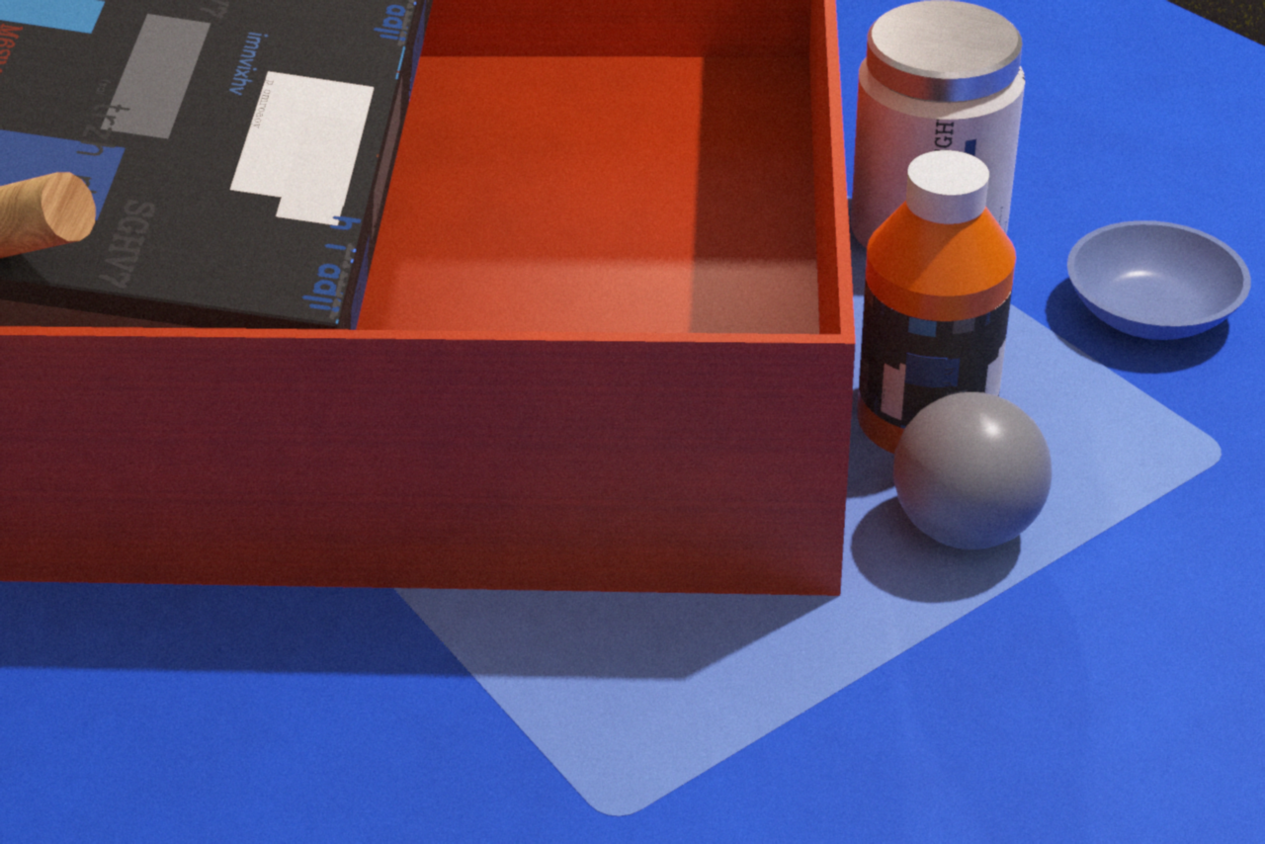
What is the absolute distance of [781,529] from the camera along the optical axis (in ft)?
2.308

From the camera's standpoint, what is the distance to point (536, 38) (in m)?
1.024

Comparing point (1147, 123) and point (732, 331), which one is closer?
point (732, 331)

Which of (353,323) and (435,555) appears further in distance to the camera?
(353,323)

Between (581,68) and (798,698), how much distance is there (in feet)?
1.468

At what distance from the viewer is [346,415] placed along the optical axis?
2.228 feet

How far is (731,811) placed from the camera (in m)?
0.649

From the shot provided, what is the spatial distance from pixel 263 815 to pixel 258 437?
13.2 cm

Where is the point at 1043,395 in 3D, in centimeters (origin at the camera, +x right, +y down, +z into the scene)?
(17.2, -1.1, 81.0)

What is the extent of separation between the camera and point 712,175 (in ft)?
3.082

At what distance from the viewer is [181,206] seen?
0.744 meters

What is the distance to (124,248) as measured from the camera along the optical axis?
28.51 inches

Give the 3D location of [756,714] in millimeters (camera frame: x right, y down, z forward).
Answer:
(44, 103, 681)

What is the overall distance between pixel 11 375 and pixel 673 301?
0.993 ft

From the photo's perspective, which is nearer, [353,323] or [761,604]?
[761,604]

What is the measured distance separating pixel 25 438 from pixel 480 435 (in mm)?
165

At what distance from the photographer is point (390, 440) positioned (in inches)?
26.99
